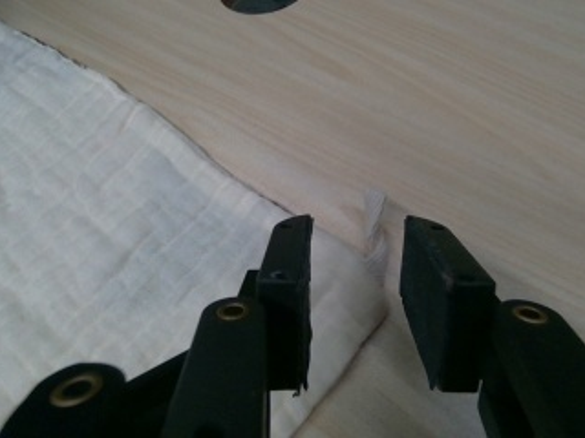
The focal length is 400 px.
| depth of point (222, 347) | 6.2 centimeters |
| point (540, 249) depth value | 12.6 centimeters |
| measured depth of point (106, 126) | 18.2 centimeters |
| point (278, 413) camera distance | 11.7 centimeters |
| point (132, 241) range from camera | 15.2 centimeters |
